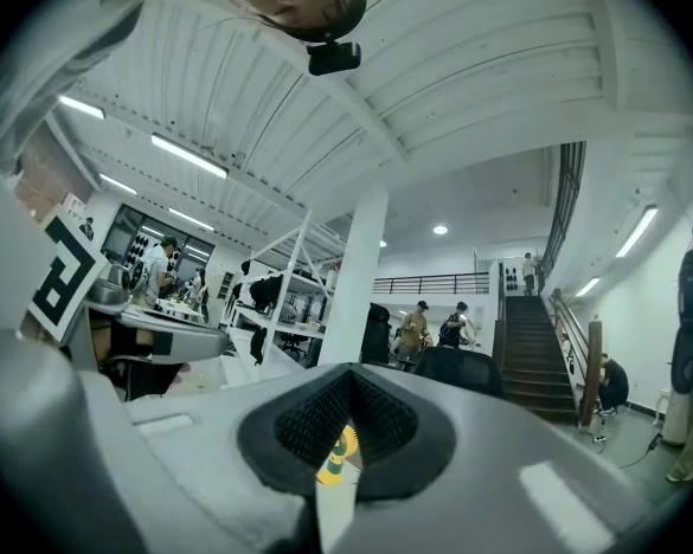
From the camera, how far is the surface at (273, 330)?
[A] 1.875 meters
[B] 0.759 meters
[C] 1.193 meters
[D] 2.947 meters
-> C
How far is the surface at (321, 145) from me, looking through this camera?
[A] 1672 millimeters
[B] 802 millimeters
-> A
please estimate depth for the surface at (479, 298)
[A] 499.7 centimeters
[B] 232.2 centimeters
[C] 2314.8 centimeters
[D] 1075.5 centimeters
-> A
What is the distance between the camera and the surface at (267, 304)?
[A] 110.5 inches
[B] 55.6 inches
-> B
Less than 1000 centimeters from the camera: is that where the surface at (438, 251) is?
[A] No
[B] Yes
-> B
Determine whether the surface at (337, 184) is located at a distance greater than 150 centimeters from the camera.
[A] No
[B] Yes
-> B
